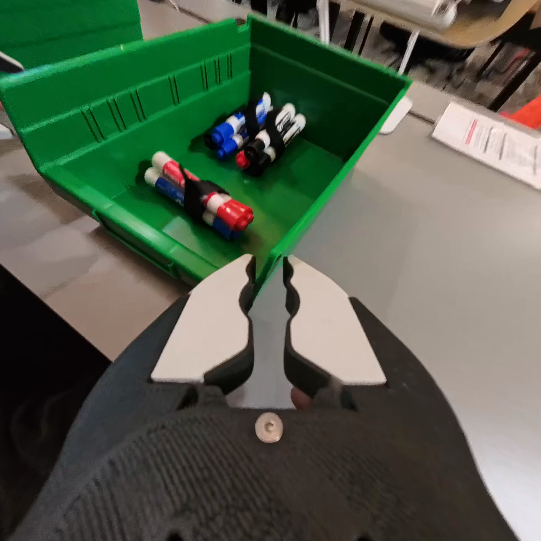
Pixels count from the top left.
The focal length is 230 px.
Point [428, 6] has a depth from the camera of 25.1 centimetres.
As far as I can tell, point [132, 267] is 20.4 centimetres from the camera.
In this photo, of point [179, 475] and point [493, 180], the more distant one is point [493, 180].
The distance from the camera to point [43, 124] is 16.4 centimetres.
Along the camera's viewing axis, point [144, 136] is 22.7 centimetres out.
